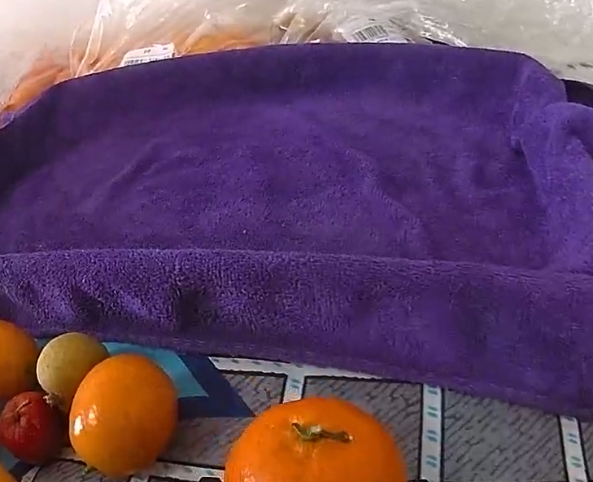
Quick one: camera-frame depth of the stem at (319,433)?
3.9 in

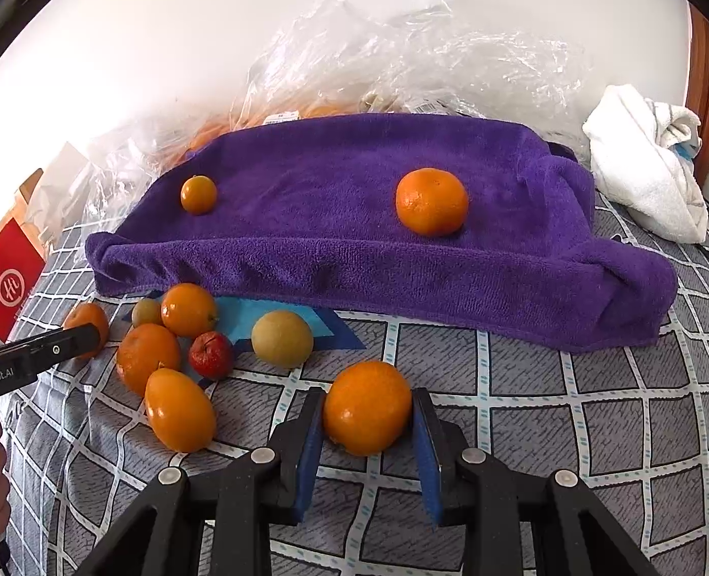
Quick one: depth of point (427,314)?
5.7 in

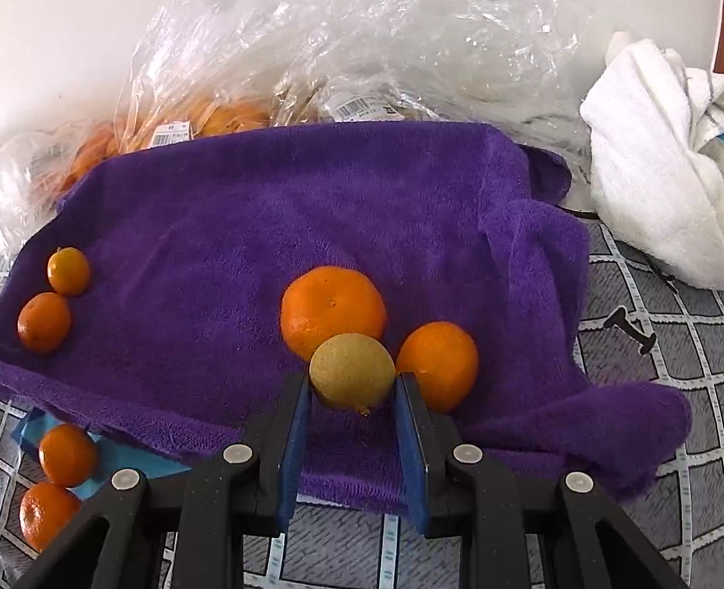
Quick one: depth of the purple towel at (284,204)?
9.1 in

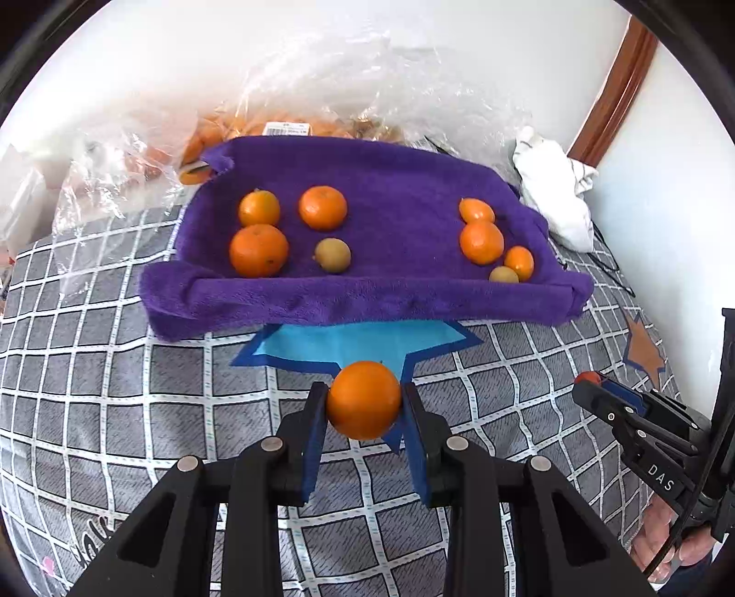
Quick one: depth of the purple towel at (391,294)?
7.0 in

